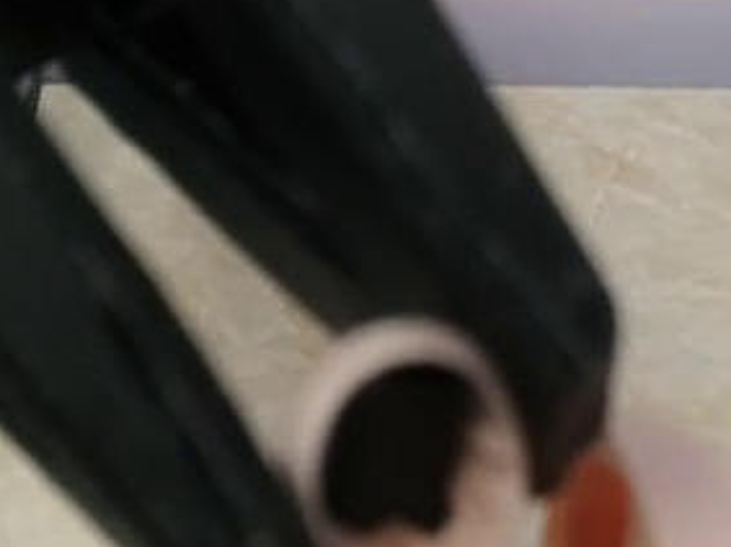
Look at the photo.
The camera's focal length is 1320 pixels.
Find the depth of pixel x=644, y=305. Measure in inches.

22.9 inches

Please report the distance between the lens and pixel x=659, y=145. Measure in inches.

27.7 inches

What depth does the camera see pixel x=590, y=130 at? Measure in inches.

28.1 inches

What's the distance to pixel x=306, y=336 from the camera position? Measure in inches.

21.5 inches

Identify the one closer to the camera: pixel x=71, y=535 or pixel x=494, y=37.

pixel x=71, y=535

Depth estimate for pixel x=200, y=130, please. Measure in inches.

3.8 inches

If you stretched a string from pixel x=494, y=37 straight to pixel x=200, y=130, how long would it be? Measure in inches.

28.1 inches

